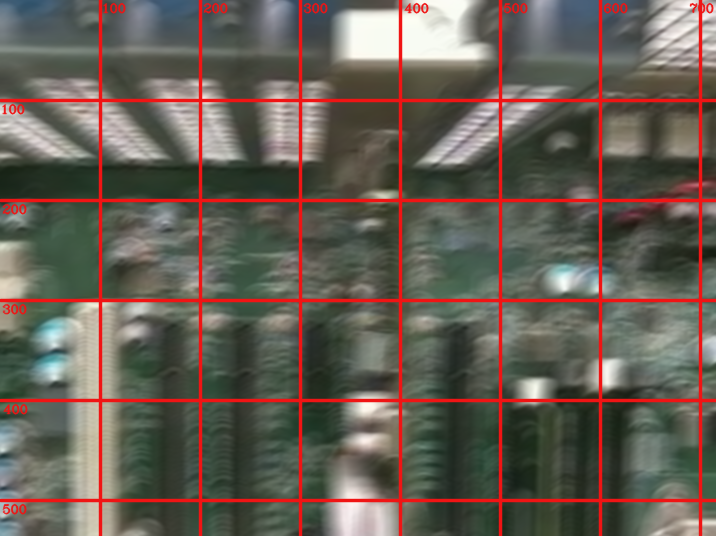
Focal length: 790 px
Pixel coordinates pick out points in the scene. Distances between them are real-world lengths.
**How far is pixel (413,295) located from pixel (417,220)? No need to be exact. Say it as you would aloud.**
twenty-two millimetres

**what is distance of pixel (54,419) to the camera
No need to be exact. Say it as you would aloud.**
two hundred fifteen millimetres

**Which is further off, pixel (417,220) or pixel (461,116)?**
pixel (417,220)

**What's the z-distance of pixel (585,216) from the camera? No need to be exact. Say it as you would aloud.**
two hundred thirty-seven millimetres

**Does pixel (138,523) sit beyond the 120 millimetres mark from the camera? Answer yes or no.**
yes

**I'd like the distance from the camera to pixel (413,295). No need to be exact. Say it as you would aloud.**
two hundred thirty-one millimetres

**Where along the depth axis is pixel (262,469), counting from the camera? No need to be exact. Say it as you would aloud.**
two hundred twenty-five millimetres

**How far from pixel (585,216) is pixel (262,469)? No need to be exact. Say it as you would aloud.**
one hundred twenty-one millimetres

